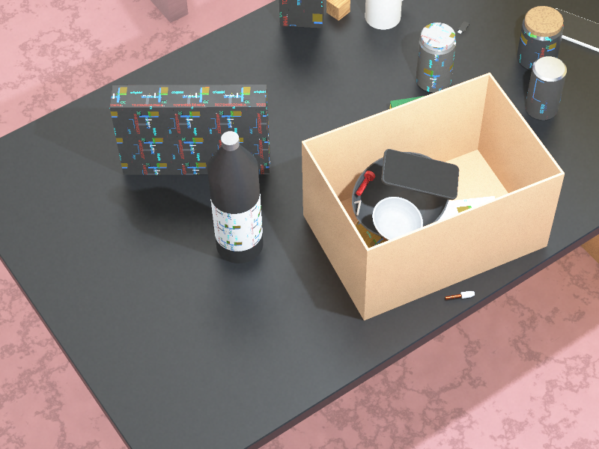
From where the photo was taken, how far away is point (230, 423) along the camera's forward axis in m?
2.214

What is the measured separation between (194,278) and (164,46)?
1.627 metres

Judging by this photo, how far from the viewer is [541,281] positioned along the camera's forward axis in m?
3.367

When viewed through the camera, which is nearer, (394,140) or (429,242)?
(429,242)

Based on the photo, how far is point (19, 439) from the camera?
3126 mm

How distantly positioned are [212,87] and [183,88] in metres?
0.054

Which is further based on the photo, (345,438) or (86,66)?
(86,66)

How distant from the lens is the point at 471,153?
2.547 m

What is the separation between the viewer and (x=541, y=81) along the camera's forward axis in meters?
2.509

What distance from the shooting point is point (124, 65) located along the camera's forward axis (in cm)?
383.3

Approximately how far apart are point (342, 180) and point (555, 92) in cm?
46.5

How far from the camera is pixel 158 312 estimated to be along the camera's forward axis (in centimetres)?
234.7

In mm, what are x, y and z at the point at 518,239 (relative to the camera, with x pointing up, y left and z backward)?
(-26, -396, -2349)

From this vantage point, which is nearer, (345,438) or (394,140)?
(394,140)

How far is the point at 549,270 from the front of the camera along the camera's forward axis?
3.387 m

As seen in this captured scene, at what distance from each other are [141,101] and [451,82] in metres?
0.661

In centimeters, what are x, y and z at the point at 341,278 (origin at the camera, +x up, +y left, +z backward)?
(-9.8, -7.6, -237.5)

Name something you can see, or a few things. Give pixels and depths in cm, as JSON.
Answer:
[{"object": "bottle", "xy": [235, 200], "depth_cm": 225.0}, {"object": "plug", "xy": [461, 295], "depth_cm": 234.9}]
